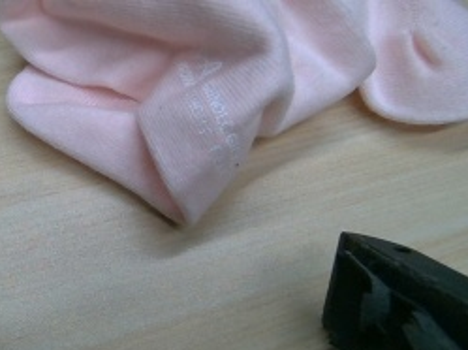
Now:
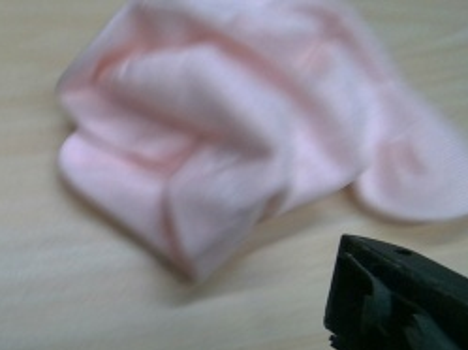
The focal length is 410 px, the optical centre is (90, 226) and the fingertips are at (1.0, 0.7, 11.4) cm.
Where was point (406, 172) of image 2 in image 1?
[422, 65]
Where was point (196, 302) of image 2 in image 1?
[190, 248]
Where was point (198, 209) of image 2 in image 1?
[178, 133]
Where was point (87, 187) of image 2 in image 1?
[44, 128]
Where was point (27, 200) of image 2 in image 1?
out of view
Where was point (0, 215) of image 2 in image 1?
out of view
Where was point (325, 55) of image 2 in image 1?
out of view
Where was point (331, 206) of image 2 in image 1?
[338, 119]
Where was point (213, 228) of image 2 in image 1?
[200, 152]
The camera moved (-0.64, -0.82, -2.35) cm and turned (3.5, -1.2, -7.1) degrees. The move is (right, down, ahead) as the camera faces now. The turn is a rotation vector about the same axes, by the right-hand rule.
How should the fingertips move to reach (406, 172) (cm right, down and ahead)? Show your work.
In image 1: (422, 65)
Lens distortion: small
With the camera's turn undone = (422, 65) rotated by (-3.5, 1.2, 7.1) degrees = (446, 133)
Disparity in x = 446 − 406 = 40 px
Pixels from centre = 446 − 90 = 356 px
Depth = (focal length × move right − pixels from centre × move ahead) / disparity = (410 × (-0.64) − 356 × (-2.35)) / 40 = (-262.4 − (-836.6)) / 40 = 574.2 / 40 = 14.4 cm
Right of the camera ≈ 11.3 cm
Down from the camera ≈ -1.9 cm
Offset = (right, down, depth) − fingertips = (11.3, -1.9, 14.4) − (1.0, 0.7, 11.4) = (10.3, -2.6, 3.0) cm
Between the fingers? no
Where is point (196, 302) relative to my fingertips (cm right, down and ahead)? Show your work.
In image 1: (190, 248)
Lens distortion: small
With the camera's turn undone = (190, 248) rotated by (-3.5, 1.2, 7.1) degrees = (195, 286)
Disparity in y = 286 − 302 = -16 px
Pixels from centre = 286 − 226 = 60 px
Depth = (focal length × move down − pixels from centre × move ahead) / disparity = (410 × (-0.82) − 60 × (-2.35)) / (-16) = (-336.2 − (-141)) / (-16) = -195.2 / (-16) = 12.2 cm
Right of the camera = (x − centre x) × depth / focal length = (196 − 90) × 12.2 / 410 = 3.2 cm
Down from the camera = (y − centre y) × depth / focal length = (302 − 226) × 12.2 / 410 = 2.3 cm
Offset = (right, down, depth) − fingertips = (3.2, 2.3, 12.2) − (1.0, 0.7, 11.4) = (2.2, 1.6, 0.8) cm
Between the fingers? maybe
